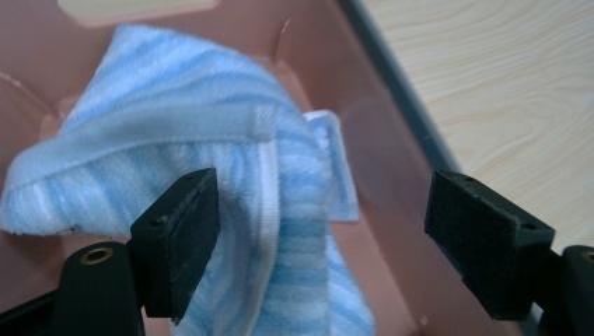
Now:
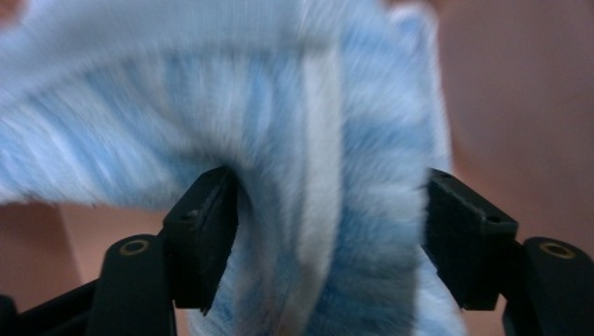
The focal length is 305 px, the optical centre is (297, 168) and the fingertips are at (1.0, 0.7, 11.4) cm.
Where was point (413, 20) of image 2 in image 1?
[324, 117]
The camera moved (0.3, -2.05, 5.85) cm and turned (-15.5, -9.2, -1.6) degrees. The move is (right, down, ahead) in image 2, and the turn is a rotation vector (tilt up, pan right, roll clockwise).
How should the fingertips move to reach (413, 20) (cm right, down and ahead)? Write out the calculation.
Same point in image 1: (324, 117)
Lens distortion: small
Without the rotation = (324, 117) rotated by (15.5, 9.2, 1.6) degrees = (382, 24)
Shift in x = 382 - 413 = -31 px
Pixels from centre = 382 - 297 = 85 px
Depth = (focal length × move right - pixels from centre × move ahead) / shift = (305 × 0.3 - 85 × 5.85) / (-31) = (91.5 - 497.25) / (-31) = -405.75 / (-31) = 13.1 cm
Right of the camera = (x - centre x) × depth / focal length = (413 - 297) × 13.1 / 305 = 5.0 cm
Down from the camera = (y - centre y) × depth / focal length = (20 - 168) × 13.1 / 305 = -6.4 cm
Offset = (right, down, depth) - fingertips = (5.0, -6.4, 13.1) - (1.0, 0.7, 11.4) = (4.0, -7.1, 1.7) cm
Between the fingers? no
